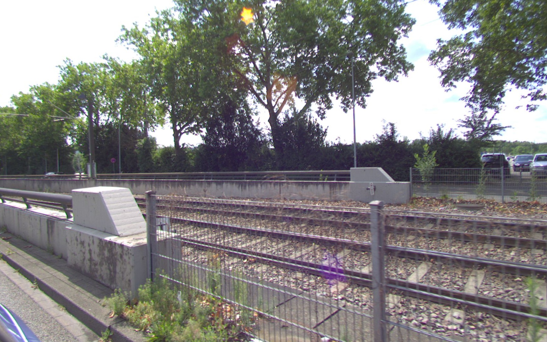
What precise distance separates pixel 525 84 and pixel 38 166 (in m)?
78.4

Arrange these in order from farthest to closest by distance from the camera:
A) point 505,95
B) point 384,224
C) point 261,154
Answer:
point 261,154 → point 505,95 → point 384,224

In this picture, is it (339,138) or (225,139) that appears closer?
(339,138)

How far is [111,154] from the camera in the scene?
48.2m

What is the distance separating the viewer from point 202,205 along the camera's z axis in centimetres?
1463

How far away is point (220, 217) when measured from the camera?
1064 centimetres

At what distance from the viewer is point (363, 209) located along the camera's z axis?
35.4 ft

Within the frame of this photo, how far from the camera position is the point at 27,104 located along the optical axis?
57.8 m

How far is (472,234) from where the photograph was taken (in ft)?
23.1

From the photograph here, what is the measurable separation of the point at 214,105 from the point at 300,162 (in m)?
13.2

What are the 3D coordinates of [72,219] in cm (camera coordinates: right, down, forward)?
(-771, 179, 1216)

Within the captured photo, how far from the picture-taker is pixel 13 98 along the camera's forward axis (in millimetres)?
60367

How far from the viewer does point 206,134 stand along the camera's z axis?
3585cm

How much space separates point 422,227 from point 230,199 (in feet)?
31.5

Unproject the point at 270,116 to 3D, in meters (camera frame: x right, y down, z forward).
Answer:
(-0.23, -4.54, 27.12)

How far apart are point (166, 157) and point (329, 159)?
21.3m

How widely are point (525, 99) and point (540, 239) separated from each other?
1399 centimetres

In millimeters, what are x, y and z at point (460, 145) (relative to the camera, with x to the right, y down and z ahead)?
(11577, -1544, 19907)

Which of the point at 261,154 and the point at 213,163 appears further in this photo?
the point at 213,163

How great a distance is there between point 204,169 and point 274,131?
9736 millimetres

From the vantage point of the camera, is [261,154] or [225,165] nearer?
[261,154]

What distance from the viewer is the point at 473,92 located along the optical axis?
19.6 m

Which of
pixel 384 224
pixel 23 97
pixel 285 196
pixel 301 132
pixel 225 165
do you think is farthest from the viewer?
pixel 23 97
